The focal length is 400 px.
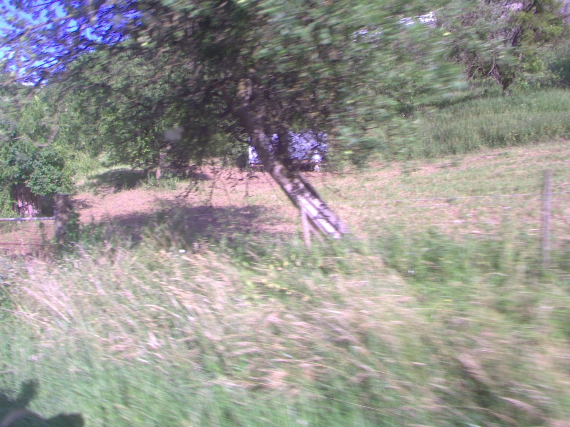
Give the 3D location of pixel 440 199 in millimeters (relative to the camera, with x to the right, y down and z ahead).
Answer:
(4831, -414, 12769)

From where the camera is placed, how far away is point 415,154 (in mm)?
5590

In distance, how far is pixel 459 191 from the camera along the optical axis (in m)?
13.5

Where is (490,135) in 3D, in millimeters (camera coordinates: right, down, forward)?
(11317, -4136, 22694)

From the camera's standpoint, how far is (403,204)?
13.1 meters

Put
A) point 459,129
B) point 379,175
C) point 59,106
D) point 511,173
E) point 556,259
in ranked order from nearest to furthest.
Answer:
point 59,106
point 556,259
point 511,173
point 379,175
point 459,129

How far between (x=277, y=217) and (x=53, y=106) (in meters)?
9.83

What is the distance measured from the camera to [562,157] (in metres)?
16.1

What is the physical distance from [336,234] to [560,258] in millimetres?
2981

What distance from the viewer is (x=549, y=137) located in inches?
824

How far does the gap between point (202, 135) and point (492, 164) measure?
15.3m

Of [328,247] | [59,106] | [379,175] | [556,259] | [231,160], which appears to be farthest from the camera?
[379,175]

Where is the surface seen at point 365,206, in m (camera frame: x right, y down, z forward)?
(2.67, -0.24, 13.54)

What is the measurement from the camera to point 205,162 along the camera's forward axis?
627cm

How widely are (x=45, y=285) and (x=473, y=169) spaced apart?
16.2 m

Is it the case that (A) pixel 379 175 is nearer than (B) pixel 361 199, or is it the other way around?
(B) pixel 361 199

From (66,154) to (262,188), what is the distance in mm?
9167

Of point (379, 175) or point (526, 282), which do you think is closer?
point (526, 282)

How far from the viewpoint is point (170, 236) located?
6581 mm

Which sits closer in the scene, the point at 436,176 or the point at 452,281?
the point at 452,281

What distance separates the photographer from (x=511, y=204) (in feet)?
34.1

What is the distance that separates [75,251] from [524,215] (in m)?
9.51

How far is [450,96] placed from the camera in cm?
312
